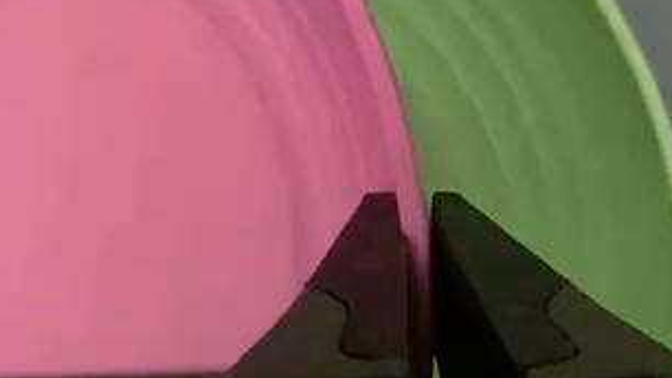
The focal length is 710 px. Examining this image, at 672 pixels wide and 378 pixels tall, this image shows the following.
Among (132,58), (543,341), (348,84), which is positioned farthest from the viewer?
(132,58)

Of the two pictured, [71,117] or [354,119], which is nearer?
[354,119]

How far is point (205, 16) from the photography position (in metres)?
0.134

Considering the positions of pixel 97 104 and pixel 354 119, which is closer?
pixel 354 119

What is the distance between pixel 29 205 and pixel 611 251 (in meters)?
0.117

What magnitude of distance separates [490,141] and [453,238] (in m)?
0.061

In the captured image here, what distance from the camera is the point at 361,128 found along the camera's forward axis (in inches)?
4.59

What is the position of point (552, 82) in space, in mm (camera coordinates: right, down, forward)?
(44, -22, 143)

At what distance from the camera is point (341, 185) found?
0.122m

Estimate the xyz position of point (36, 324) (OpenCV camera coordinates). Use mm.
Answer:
(-62, 28, 151)

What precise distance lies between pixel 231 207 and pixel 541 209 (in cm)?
6.0

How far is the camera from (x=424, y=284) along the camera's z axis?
9.3 cm

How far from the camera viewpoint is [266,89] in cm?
12.9

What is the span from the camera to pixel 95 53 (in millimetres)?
144

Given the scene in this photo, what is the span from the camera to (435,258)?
0.299 feet

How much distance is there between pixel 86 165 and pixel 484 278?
96 millimetres

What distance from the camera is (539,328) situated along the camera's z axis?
0.068 metres

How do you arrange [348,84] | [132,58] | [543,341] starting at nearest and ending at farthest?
1. [543,341]
2. [348,84]
3. [132,58]

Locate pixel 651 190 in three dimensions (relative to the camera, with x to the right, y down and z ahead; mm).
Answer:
(57, 0, 128)

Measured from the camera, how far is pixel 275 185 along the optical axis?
0.130 metres

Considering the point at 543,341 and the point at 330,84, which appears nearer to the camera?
the point at 543,341

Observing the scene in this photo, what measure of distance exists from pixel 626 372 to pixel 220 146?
3.53 inches

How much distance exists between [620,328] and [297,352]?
0.030 m
